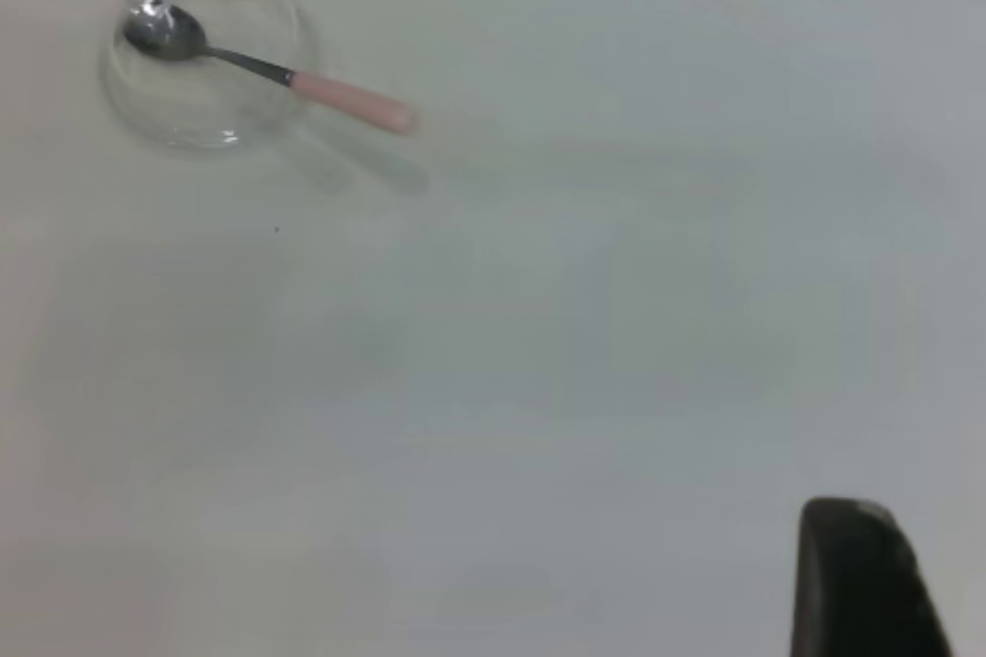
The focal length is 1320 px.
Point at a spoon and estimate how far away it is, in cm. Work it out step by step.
Pixel: (164, 31)
Endpoints: (126, 18), (412, 125)
Apparent span = √((412 − 126)² + (125 − 18)²) = 305 px
True span ≈ 13.2 cm
Depth = focal length × true span ÷ apparent span = 1320 × 13.2 ÷ 305 = 57.1 cm
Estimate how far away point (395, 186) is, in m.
0.528
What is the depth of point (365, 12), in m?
0.568
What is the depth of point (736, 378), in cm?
49.7
